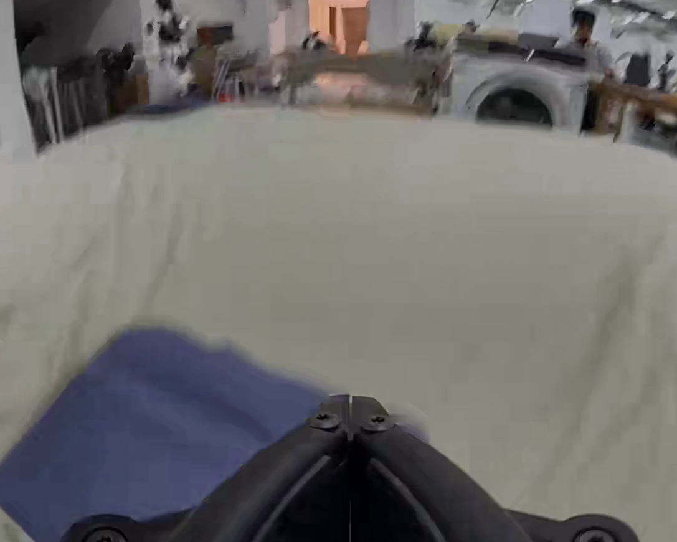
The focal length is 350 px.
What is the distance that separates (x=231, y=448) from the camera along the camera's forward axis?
19.6cm

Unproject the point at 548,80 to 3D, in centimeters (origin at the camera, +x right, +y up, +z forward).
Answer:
(87.1, 77.5, 115.2)

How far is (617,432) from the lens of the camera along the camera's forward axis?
17.8 cm

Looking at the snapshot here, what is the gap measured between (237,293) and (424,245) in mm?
199

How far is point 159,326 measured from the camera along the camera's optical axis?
28.0cm

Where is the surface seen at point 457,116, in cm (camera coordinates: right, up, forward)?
(52.3, 67.5, 139.7)

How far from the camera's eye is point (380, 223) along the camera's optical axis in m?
0.410

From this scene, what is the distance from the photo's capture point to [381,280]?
326 mm

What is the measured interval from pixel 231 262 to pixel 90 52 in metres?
6.378

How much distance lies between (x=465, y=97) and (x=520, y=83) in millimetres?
252

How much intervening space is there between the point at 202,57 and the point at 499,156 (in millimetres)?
4999

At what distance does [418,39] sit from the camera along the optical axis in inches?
95.32

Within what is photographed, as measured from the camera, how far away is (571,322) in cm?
26.6

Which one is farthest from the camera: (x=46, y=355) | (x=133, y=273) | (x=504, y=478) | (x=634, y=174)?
(x=634, y=174)

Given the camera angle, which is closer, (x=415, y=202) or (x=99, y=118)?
(x=415, y=202)

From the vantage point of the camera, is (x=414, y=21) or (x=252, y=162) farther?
(x=414, y=21)

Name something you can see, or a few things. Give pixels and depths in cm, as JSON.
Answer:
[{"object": "navy shirt", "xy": [153, 426], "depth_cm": 19.9}]

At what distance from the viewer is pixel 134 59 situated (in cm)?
375.1
